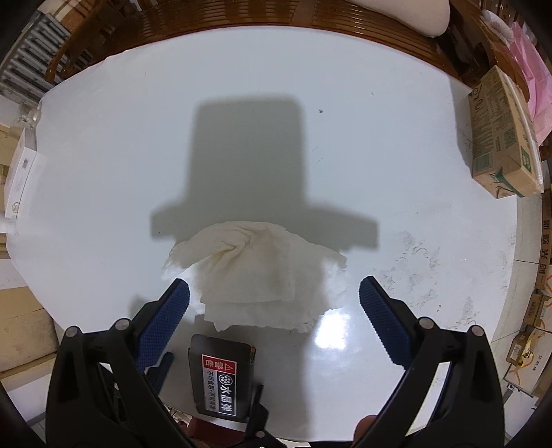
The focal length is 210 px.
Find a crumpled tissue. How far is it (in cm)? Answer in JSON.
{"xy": [255, 272], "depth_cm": 13.2}
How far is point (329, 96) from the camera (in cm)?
16.2
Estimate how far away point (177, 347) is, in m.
0.157
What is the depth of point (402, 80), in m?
0.158
